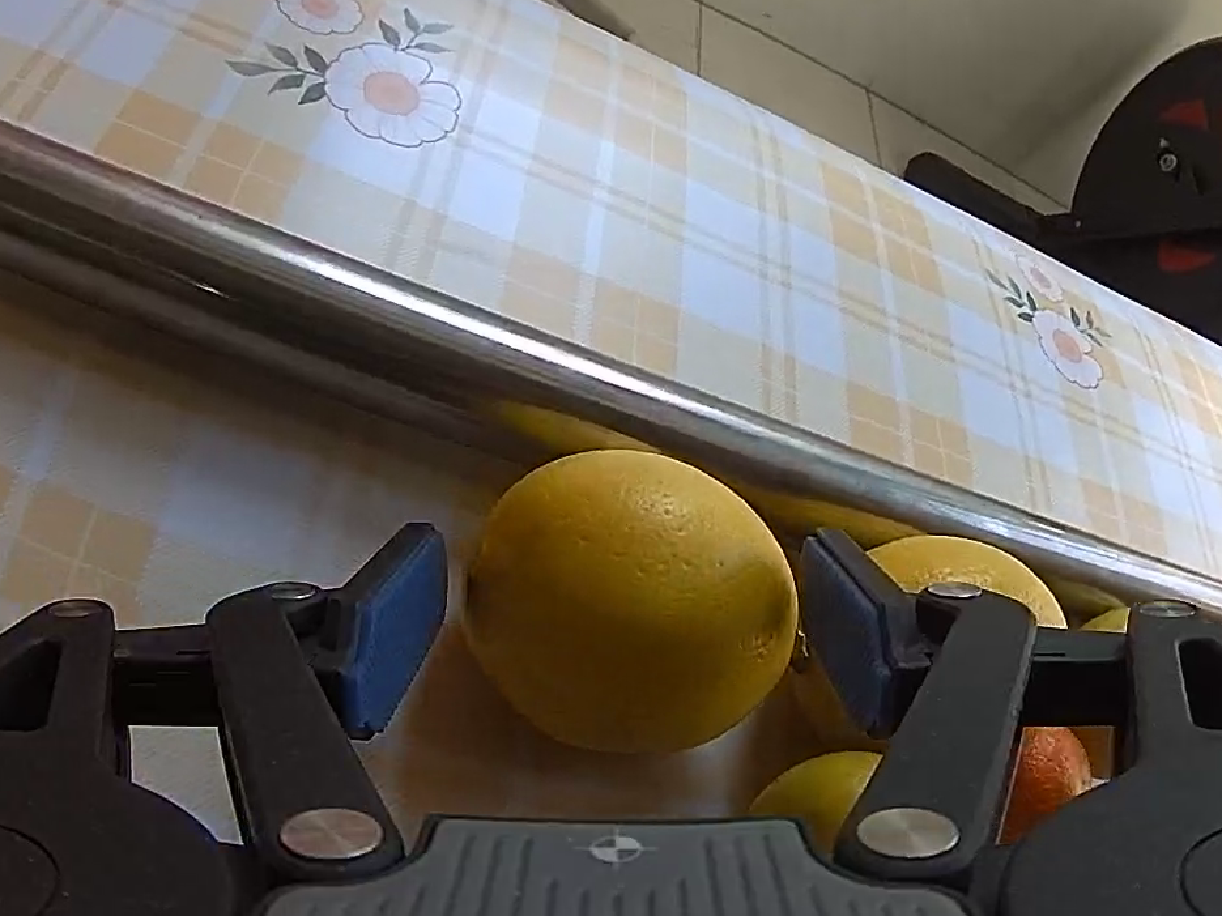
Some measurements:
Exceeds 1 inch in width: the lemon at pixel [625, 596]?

Yep

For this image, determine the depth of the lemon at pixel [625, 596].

6 inches

